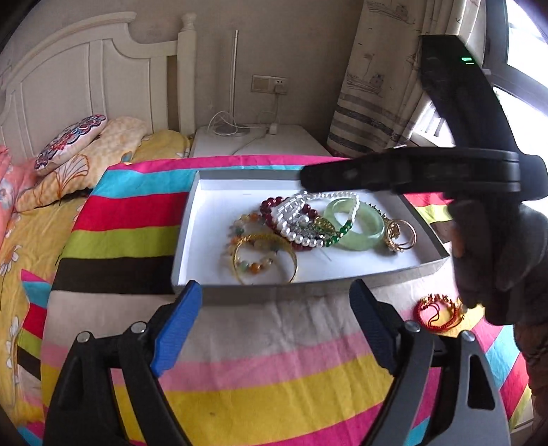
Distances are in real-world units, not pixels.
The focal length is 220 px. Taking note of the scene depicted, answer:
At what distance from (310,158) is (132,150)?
0.66m

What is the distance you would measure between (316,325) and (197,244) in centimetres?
13.5

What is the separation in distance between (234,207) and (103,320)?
0.19 meters

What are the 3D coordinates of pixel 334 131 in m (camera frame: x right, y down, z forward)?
(0.245, -0.372, 0.809)

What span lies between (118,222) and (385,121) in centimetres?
86.8

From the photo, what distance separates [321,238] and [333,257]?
2.5cm

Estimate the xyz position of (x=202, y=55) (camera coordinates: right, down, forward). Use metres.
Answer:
(-0.312, -0.722, 0.697)

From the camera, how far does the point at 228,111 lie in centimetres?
87.0

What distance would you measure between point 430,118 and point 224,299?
0.86 metres

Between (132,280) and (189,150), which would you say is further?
(189,150)

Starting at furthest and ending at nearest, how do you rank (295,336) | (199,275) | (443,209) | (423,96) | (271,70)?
1. (271,70)
2. (423,96)
3. (443,209)
4. (199,275)
5. (295,336)

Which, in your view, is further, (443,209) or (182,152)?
(182,152)

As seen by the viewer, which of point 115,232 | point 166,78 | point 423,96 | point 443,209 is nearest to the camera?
point 115,232

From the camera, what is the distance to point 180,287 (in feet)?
0.47

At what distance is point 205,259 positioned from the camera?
19.6 cm

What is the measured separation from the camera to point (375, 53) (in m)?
0.56

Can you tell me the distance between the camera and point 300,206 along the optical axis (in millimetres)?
247

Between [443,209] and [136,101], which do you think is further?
[136,101]

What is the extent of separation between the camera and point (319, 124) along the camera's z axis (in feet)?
3.45

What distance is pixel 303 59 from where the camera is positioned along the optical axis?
0.80m

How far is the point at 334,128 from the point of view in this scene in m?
0.80

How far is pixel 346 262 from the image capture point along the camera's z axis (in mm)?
214

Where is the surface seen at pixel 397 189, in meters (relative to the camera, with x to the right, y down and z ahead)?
(0.058, -0.016, 0.089)
